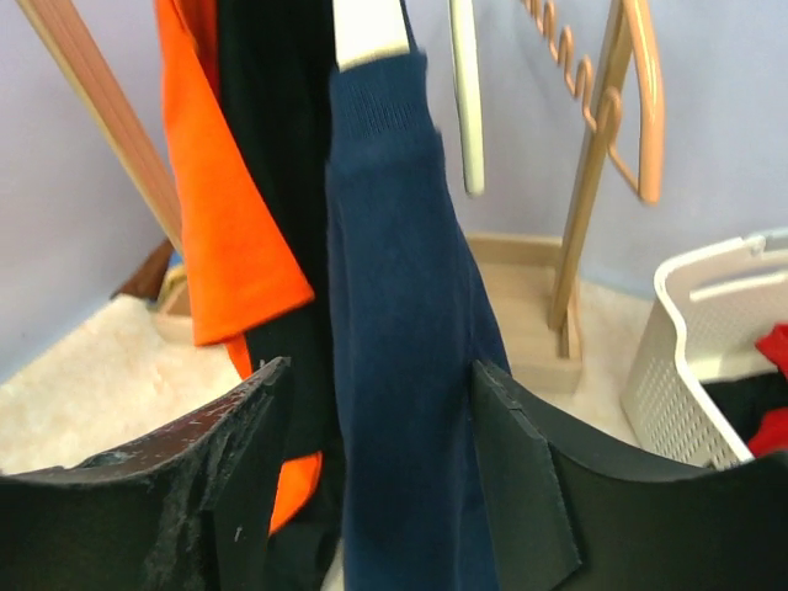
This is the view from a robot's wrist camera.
- To reach the orange t-shirt at column 248, row 280 from the image centre, should the gripper move towards or away from the image's left edge?
Options: towards | away from
- towards
- Of two statements, 'the orange t-shirt at column 248, row 280 is left of the centre' and 'the orange t-shirt at column 248, row 280 is right of the centre', which is false, the first or the second?
Options: the second | the first
- the second
